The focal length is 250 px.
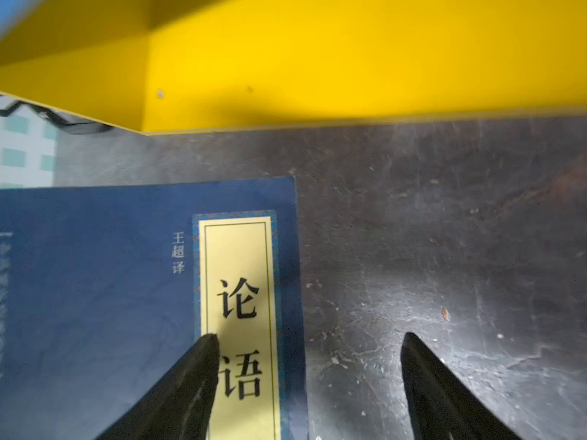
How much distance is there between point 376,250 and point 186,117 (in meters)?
0.211

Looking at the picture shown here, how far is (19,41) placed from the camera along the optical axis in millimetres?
199

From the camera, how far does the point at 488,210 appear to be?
119 mm

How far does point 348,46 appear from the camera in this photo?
152 mm

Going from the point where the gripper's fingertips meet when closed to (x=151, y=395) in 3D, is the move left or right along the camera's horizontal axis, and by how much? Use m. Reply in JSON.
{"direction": "left", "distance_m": 0.046}

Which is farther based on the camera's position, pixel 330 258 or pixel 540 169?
pixel 330 258

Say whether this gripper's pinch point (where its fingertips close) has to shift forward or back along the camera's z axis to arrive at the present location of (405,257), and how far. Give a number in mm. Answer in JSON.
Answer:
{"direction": "forward", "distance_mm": 45}

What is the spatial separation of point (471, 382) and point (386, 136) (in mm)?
134

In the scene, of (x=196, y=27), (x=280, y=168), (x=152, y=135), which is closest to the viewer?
(x=280, y=168)

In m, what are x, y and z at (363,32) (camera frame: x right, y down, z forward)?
(0.043, -0.108, 0.147)

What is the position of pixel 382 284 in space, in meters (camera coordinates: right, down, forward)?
(0.055, 0.037, 0.149)

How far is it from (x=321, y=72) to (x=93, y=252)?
158 mm

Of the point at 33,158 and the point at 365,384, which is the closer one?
the point at 365,384

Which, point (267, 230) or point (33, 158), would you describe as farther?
point (33, 158)

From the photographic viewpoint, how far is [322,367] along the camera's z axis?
0.170 metres

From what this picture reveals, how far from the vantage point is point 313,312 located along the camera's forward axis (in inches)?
6.87

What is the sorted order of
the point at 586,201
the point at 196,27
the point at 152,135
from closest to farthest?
the point at 586,201 < the point at 196,27 < the point at 152,135

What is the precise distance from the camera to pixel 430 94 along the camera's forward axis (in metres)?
0.128

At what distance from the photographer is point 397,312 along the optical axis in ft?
0.470

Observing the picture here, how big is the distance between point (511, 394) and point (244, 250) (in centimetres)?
14.2

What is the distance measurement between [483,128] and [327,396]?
0.589ft

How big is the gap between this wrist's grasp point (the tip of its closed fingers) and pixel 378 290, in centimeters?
7.1

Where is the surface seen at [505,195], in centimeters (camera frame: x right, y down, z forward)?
(10.6, -1.1, 11.5)

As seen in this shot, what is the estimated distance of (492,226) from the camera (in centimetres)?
11.8

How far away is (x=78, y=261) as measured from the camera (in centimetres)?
11.4

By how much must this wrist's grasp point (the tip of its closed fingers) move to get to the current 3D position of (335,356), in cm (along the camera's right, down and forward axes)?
(2.1, 3.7, 6.9)

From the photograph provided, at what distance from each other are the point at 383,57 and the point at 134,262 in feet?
0.539
